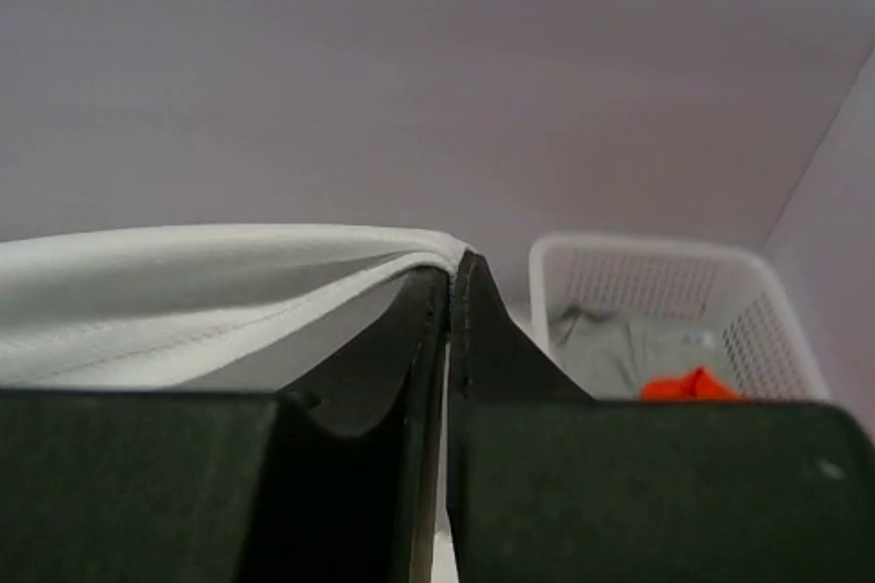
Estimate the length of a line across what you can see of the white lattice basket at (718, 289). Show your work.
Real size ≈ 27.1 cm
Edge pixels: (532, 274), (804, 337)
Size in the image = √((804 - 532)² + (337 - 274)²) = 279 px
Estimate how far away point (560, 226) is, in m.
0.74
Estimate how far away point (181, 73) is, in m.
0.60
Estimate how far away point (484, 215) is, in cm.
72.7
